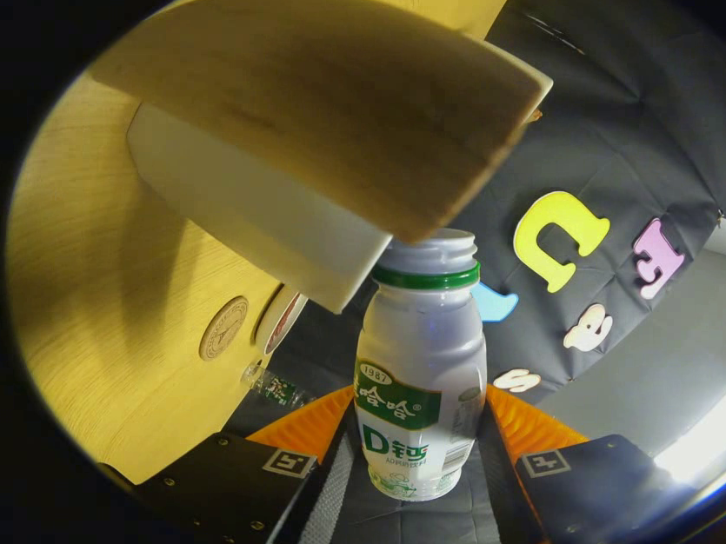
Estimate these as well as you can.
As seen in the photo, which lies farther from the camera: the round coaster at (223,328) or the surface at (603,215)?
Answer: surface at (603,215)
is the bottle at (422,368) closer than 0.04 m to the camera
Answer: no
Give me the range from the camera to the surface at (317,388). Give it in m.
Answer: 1.087
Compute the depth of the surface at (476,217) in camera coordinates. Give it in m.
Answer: 0.777
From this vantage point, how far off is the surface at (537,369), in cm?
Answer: 96.0
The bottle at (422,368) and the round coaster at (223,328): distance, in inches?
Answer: 12.0
